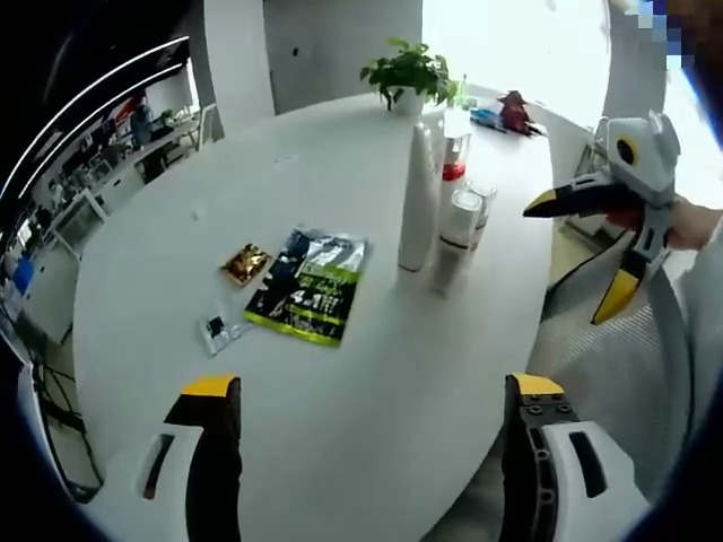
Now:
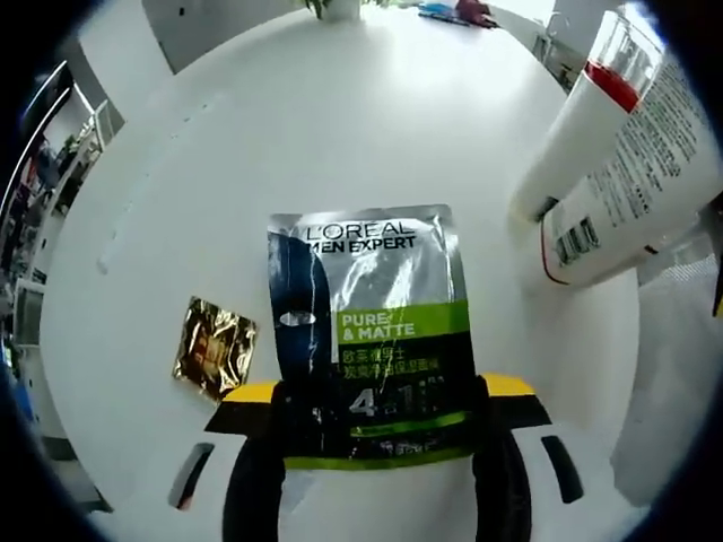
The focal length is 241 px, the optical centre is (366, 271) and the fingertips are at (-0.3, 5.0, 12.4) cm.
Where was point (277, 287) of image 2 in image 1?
[287, 247]
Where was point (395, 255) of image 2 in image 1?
[339, 249]
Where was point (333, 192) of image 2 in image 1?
[336, 222]
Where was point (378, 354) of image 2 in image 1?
[313, 280]
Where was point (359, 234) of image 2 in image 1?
[329, 238]
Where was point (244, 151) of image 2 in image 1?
[300, 192]
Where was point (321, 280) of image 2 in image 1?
[305, 249]
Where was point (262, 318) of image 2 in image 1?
[274, 256]
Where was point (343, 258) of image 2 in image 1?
[318, 244]
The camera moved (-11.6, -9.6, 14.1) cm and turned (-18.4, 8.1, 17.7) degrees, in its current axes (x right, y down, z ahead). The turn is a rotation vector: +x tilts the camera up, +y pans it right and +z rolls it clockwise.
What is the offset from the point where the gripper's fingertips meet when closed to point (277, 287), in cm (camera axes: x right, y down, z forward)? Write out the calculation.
Same point in image 1: (287, 247)
Lens distortion: small
With the camera's turn undone = (287, 247) rotated by (18.4, -8.1, -17.7) degrees = (223, 196)
Disparity in y = 196 - 287 = -91 px
Pixels from centre = 196 - 271 = -75 px
Depth = (focal length * move down - pixels from centre * move ahead) / disparity = (241 * (-9.6) - (-75) * 14.1) / (-91) = (-2313.6 - (-1057.5)) / (-91) = -1256.1 / (-91) = 13.8 cm
Right of the camera ~ -5.4 cm
Down from the camera ~ 1.0 cm
From the fingertips = (right, down, depth) - fingertips = (-5.4, 1.0, 13.8) - (-0.3, 5.0, 12.4) = (-5.1, -4.0, 1.4) cm
Is that point where the fingertips would close? no
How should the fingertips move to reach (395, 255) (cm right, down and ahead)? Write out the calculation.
Same point in image 1: (339, 249)
Lens distortion: small
With the camera's turn undone = (339, 249) rotated by (18.4, -8.1, -17.7) degrees = (281, 181)
Disparity in x = 281 - 395 = -114 px
Pixels from centre = 281 - 366 = -85 px
Depth = (focal length * move right - pixels from centre * move ahead) / disparity = (241 * (-11.6) - (-85) * 14.1) / (-114) = (-2795.6 - (-1198.5)) / (-114) = -1597.1 / (-114) = 14.0 cm
Right of the camera = (x - centre x) * depth / focal length = (395 - 366) * 14.0 / 241 = 1.7 cm
Down from the camera = (y - centre y) * depth / focal length = (255 - 271) * 14.0 / 241 = -0.9 cm
From the fingertips = (right, down, depth) - fingertips = (1.7, -0.9, 14.0) - (-0.3, 5.0, 12.4) = (2.0, -5.9, 1.6) cm
Is that point where the fingertips would close? no
